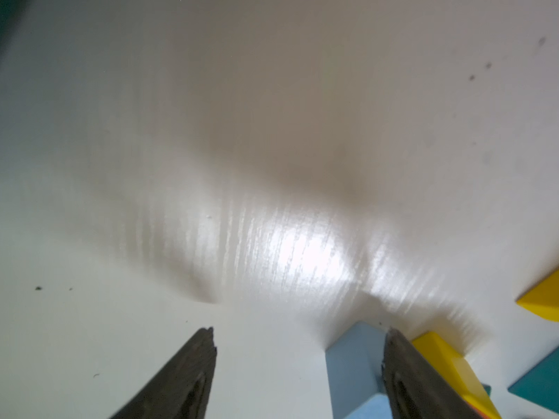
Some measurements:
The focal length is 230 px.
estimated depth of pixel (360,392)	9.3 centimetres
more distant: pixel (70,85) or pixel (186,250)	Pixel (186,250)
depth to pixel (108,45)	6.5 centimetres
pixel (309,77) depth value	6.5 centimetres
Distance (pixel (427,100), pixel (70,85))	10.1 centimetres
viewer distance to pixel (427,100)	6.6 centimetres
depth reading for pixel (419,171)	7.7 centimetres
